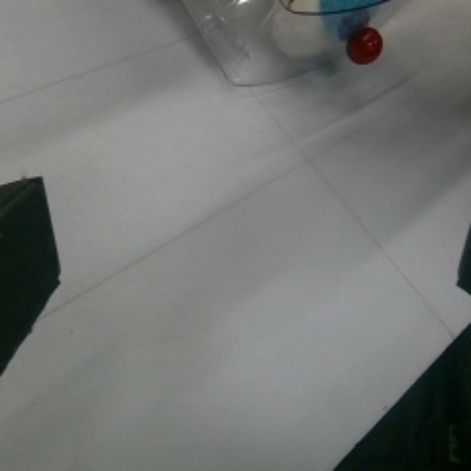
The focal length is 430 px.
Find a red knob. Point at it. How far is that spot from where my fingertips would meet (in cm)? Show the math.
Where the fingertips would meet: pixel (248, 217), depth ~ 10.8 cm
Red knob: pixel (364, 48), depth ~ 20.1 cm
Forward = object depth - fingertip depth = 20.1 - 10.8 = 9.3 cm
Right of the fingertips ~ 5.9 cm
Down from the fingertips ~ -8.5 cm
Distance = sqrt(forward**2 + right**2 + down**2) = sqrt(9.3**2 + 5.9**2 + (-8.5)**2) = 13.9 cm
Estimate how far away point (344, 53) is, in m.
0.248
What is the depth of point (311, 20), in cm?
19.7
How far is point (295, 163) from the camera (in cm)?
20.8
